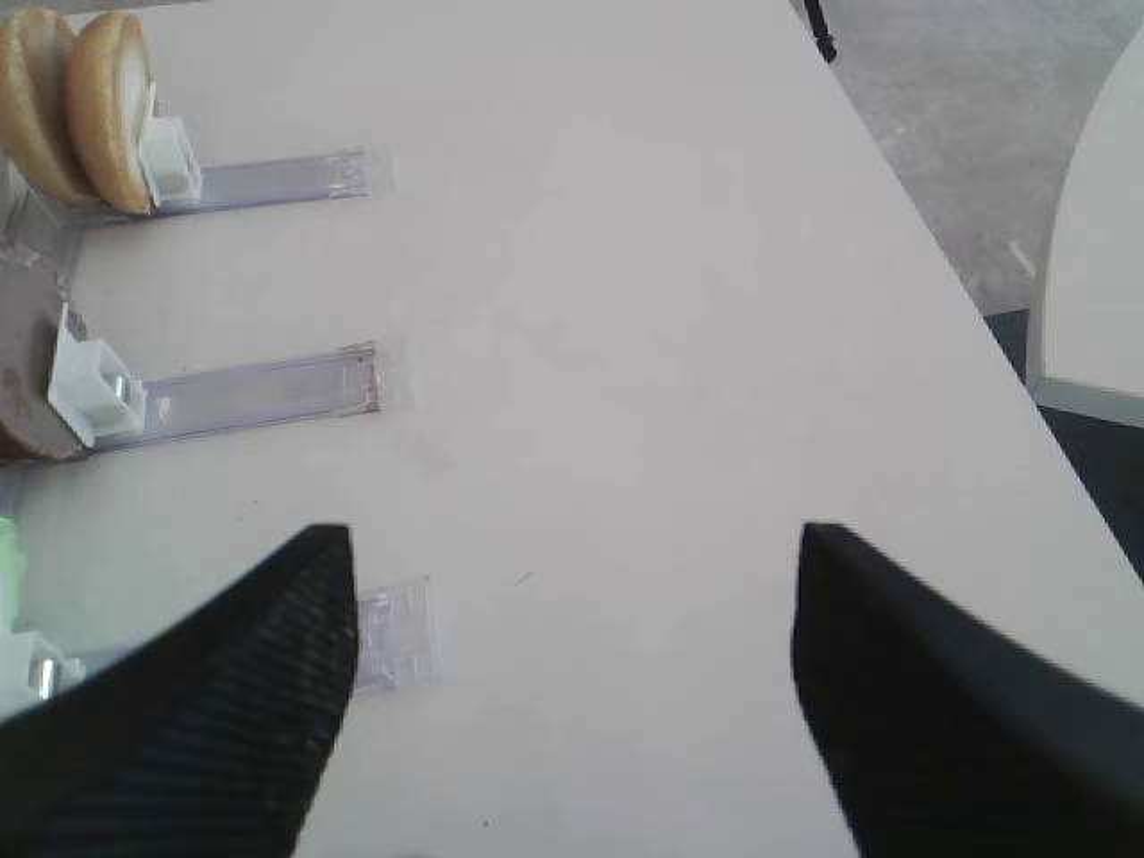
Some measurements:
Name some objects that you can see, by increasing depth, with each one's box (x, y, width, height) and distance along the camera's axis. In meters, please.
white plastic block: [0, 631, 86, 89], 0.289 m
light green object: [0, 517, 27, 114], 0.311 m
clear plastic strip: [75, 577, 365, 118], 0.332 m
brown object: [0, 265, 86, 200], 0.342 m
white plastic block: [48, 304, 99, 145], 0.355 m
bread bun: [64, 11, 88, 203], 0.402 m
clear plastic strip: [93, 343, 288, 109], 0.403 m
bread bun: [0, 7, 98, 197], 0.407 m
white plastic block: [138, 82, 66, 125], 0.455 m
white round table: [1028, 34, 116, 393], 0.482 m
clear plastic strip: [52, 147, 341, 80], 0.488 m

